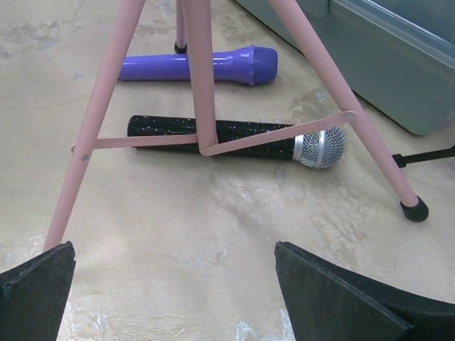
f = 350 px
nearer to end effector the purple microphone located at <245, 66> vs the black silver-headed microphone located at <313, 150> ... the black silver-headed microphone
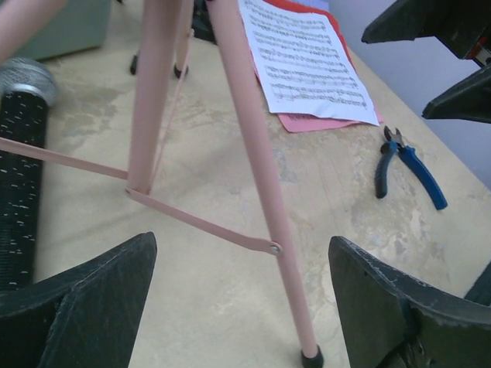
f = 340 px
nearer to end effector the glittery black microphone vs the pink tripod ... the pink tripod
